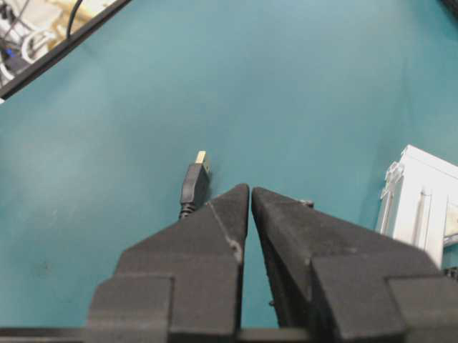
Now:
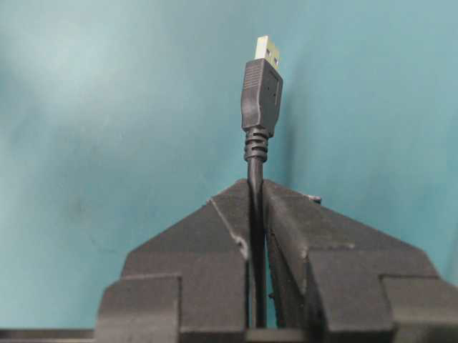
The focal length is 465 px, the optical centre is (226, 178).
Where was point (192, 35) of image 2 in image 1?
[159, 164]
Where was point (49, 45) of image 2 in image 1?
[55, 162]
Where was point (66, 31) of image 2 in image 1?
[68, 154]
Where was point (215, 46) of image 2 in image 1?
[175, 172]
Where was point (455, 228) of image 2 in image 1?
hidden
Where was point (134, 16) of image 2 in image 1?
[119, 149]
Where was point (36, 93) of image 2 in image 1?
[40, 193]
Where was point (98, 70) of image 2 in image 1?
[89, 181]
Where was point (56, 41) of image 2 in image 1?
[60, 160]
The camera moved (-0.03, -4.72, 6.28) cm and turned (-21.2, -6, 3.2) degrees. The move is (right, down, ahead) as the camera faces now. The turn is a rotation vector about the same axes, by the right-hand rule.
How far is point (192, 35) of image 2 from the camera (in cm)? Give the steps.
Same point in image 1: (159, 164)
Lens distortion: small
Without the rotation = (159, 164) rotated by (21.2, 6, -3.2) degrees = (199, -15)
Shift in y = -15 - 35 = -50 px
Pixels from centre = -15 - 178 = -193 px
Depth = (focal length * move down - pixels from centre * move ahead) / shift = (465 * (-4.72) - (-193) * 6.28) / (-50) = (-2194.8 - (-1212.04)) / (-50) = -982.76 / (-50) = 19.7 cm
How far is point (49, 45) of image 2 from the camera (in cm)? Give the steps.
Same point in image 1: (55, 162)
Lens distortion: small
Without the rotation = (55, 162) rotated by (21.2, 6, -3.2) degrees = (92, -8)
Shift in y = -8 - 45 = -53 px
Pixels from centre = -8 - 178 = -186 px
Depth = (focal length * move down - pixels from centre * move ahead) / shift = (465 * (-4.72) - (-186) * 6.28) / (-53) = (-2194.8 - (-1168.08)) / (-53) = -1026.72 / (-53) = 19.4 cm
